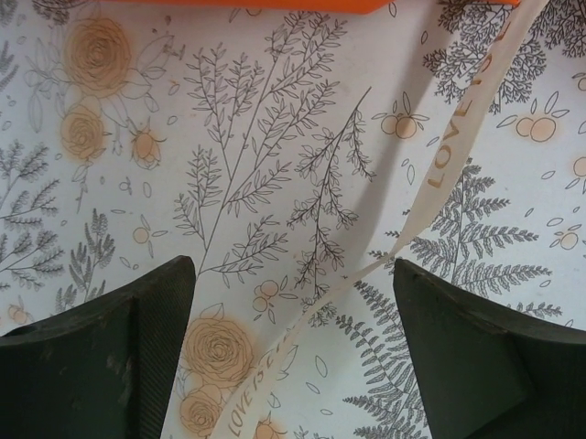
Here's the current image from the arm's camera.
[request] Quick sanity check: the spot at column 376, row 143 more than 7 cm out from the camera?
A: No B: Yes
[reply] B
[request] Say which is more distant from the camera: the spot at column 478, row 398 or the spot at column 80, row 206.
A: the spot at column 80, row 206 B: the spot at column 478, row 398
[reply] A
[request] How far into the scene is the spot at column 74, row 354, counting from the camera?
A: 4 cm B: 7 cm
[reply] B
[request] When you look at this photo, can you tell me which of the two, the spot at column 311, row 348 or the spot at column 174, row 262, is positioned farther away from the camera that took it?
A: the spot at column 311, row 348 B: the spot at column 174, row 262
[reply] A
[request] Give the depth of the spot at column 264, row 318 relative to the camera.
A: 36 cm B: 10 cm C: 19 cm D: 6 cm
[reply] C
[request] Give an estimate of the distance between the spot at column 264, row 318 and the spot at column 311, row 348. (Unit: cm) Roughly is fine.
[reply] 3 cm
